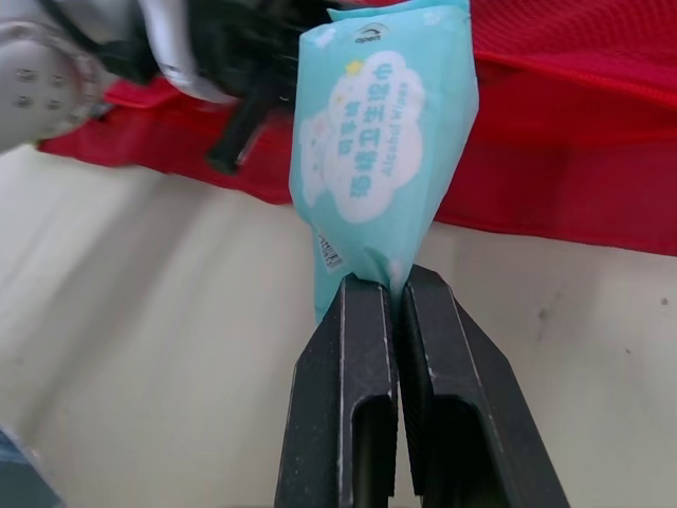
Comparing point (425, 492) with point (74, 50), the nearer to the camera is point (425, 492).
Comparing point (336, 339) with point (5, 47), the nearer to the camera is point (336, 339).
Comparing point (353, 326) with point (328, 38), the nearer to the camera is point (353, 326).
The vector from point (336, 339) to point (74, 50) has a length of 20.5 cm.
The depth of point (134, 355) is 22.1 cm.
The distance from point (328, 38) to point (5, 47) is 16.5 cm.
